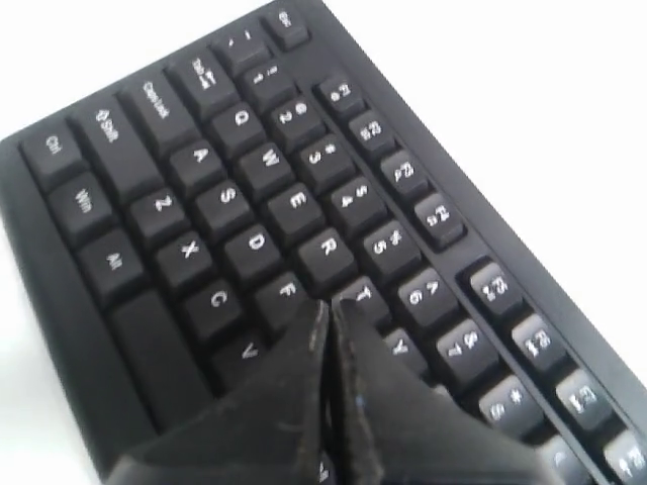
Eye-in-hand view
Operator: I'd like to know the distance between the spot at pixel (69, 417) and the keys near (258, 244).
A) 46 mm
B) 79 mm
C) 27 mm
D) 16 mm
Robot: B
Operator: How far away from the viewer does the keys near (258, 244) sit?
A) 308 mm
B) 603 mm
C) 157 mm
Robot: C
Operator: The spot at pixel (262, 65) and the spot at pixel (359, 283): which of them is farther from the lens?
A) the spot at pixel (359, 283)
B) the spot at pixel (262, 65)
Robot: B
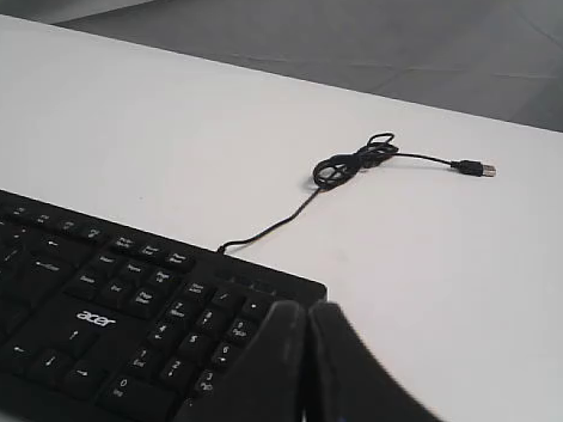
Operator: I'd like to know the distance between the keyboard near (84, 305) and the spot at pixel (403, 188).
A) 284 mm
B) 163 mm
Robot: A
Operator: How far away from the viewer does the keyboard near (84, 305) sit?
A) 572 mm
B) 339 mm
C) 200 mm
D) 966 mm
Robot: B
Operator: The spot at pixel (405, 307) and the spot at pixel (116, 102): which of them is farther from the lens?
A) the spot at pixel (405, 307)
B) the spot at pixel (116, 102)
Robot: B
